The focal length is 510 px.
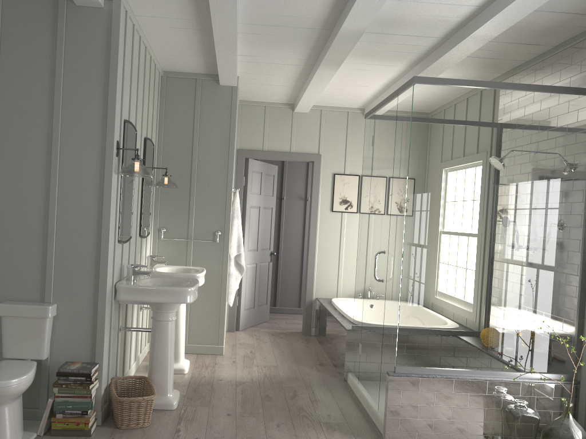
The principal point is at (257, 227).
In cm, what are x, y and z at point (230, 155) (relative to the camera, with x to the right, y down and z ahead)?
(-26, -71, 502)

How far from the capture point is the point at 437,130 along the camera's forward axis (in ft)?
10.6

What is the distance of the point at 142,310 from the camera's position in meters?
4.63

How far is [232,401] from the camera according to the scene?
383 cm

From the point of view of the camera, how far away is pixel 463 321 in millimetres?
3272

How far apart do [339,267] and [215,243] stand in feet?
5.93

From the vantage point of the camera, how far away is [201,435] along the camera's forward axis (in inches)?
126

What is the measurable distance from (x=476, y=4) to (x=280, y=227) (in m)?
4.63

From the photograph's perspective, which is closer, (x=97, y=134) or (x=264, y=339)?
(x=97, y=134)

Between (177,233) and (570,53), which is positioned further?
(177,233)

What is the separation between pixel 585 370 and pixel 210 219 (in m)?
3.29

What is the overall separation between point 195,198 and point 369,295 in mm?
2014

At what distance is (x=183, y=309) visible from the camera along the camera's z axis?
4468 mm

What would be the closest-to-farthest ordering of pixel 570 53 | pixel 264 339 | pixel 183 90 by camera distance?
pixel 570 53 → pixel 183 90 → pixel 264 339

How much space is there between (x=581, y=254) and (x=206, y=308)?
10.6 feet

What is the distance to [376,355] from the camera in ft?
12.1

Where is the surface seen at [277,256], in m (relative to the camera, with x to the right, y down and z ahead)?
(0.30, 0.43, 7.42)

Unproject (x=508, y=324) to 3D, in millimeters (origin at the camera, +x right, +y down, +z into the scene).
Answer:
(1629, 634, 3285)

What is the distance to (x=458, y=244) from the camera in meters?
3.26

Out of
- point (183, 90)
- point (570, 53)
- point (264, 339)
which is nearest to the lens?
point (570, 53)

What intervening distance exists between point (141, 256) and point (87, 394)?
1.51 m

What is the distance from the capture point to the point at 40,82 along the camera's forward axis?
126 inches

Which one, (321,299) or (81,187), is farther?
(321,299)
